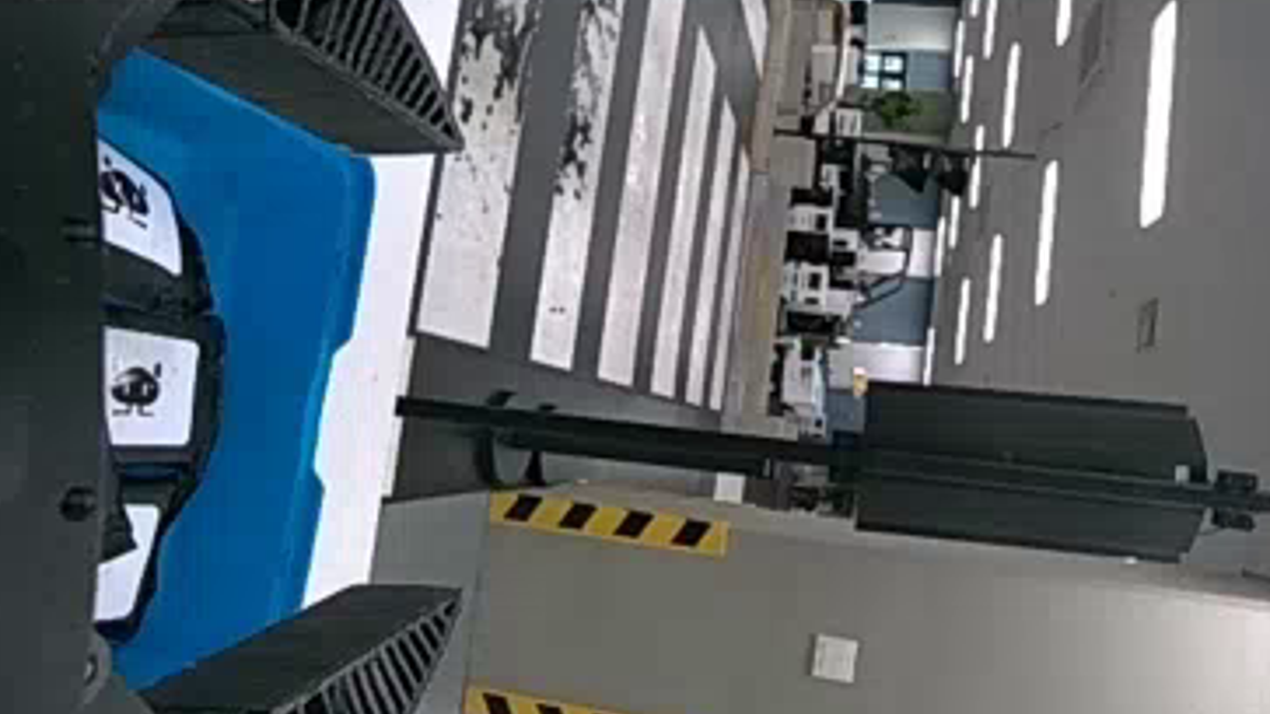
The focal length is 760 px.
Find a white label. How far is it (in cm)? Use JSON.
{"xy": [148, 358], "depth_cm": 38.5}
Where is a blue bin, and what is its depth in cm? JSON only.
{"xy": [271, 187], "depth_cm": 45.2}
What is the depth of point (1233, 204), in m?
3.277
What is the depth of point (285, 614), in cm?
43.9
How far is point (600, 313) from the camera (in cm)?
341.2
